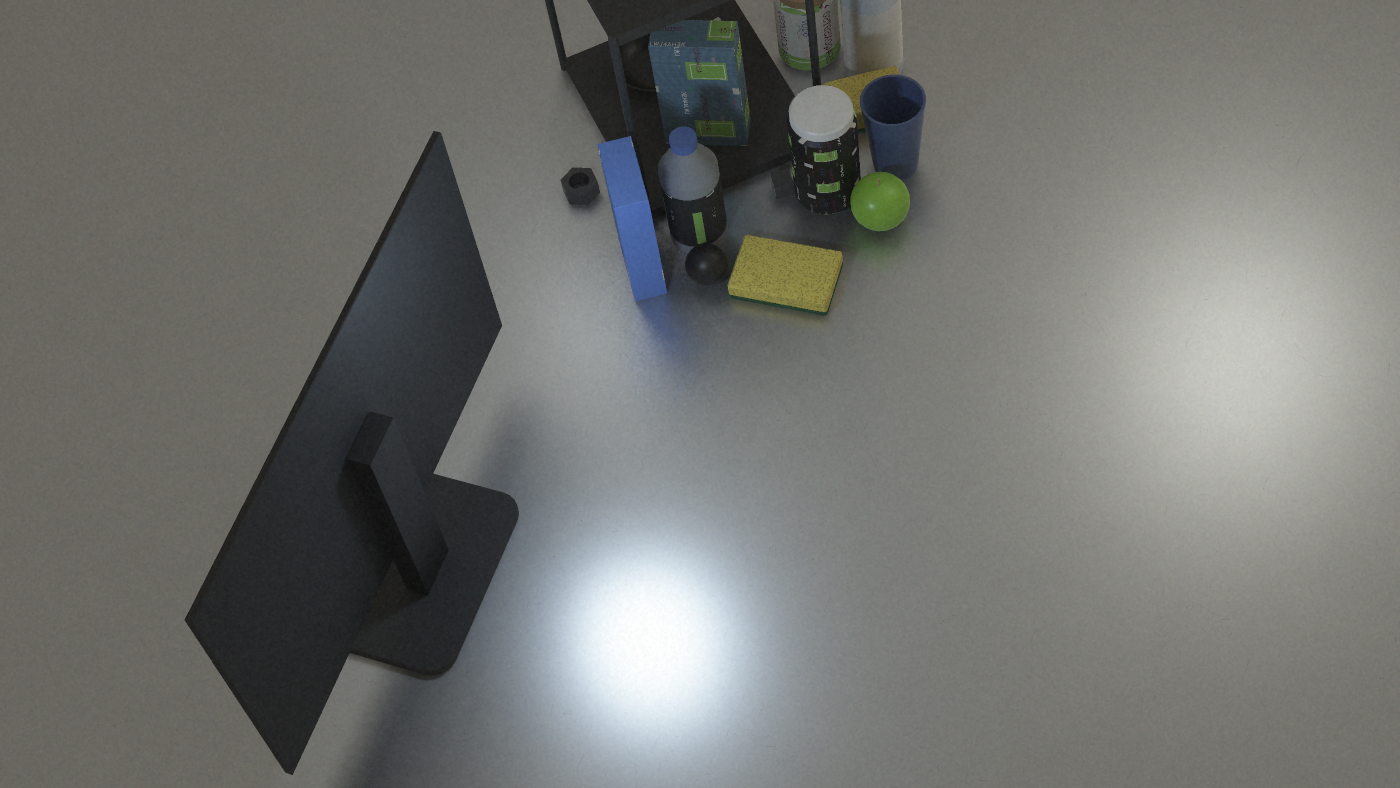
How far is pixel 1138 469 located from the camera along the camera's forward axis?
7.811ft

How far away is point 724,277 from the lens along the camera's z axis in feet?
8.412

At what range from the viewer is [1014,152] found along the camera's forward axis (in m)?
2.615

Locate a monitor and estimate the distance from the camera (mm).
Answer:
(361, 482), 2190 mm

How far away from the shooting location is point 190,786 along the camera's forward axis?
230.0 centimetres

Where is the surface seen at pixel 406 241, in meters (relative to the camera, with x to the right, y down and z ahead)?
(-0.280, -0.145, 2.172)

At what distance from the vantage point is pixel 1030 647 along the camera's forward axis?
2286mm

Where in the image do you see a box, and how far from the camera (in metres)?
(701, 80), 2.546 metres

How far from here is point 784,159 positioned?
263.4 cm

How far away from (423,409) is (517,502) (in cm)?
18.0

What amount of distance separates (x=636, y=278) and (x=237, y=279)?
47.7cm

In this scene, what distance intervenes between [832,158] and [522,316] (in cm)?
39.1

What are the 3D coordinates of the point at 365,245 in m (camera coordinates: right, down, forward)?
(-0.388, -0.172, 2.640)

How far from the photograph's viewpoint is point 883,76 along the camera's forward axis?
100.28 inches

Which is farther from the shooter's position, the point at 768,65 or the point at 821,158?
the point at 768,65

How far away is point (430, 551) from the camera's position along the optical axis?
2.353m

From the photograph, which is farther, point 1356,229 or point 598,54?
point 598,54

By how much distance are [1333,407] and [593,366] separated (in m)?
0.795

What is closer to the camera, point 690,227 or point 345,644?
point 345,644
